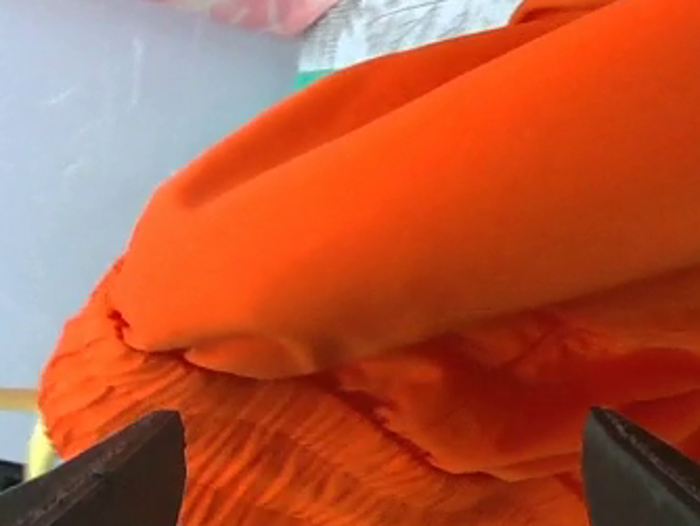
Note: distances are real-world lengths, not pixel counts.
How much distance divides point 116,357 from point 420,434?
0.064 m

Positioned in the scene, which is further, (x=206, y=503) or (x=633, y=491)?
(x=206, y=503)

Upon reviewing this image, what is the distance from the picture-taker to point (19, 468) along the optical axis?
36.7 cm

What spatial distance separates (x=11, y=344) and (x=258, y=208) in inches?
26.82

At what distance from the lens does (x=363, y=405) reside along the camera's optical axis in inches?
6.92

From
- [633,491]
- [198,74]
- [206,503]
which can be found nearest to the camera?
[633,491]

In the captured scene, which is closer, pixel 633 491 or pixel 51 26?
pixel 633 491

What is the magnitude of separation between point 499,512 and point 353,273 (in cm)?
10.5

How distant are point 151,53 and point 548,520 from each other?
61.7cm

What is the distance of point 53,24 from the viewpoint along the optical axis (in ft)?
2.280

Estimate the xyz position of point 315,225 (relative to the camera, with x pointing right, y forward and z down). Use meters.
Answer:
(-0.005, 0.131, -0.006)

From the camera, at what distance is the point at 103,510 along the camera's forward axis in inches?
4.17

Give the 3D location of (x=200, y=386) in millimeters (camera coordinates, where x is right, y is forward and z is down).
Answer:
(-29, 162, 25)

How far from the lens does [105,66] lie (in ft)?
2.364

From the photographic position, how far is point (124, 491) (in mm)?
113

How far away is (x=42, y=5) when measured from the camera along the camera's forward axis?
0.688 metres

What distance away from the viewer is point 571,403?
18.1cm

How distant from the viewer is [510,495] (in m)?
0.203

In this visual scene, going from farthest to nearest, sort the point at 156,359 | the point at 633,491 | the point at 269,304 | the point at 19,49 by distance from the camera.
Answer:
the point at 19,49, the point at 156,359, the point at 269,304, the point at 633,491

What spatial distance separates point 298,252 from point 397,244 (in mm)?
16

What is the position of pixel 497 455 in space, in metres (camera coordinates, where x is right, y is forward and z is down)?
(0.032, 0.175, 0.042)

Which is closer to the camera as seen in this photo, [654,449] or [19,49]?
[654,449]

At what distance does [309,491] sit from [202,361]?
0.054 m
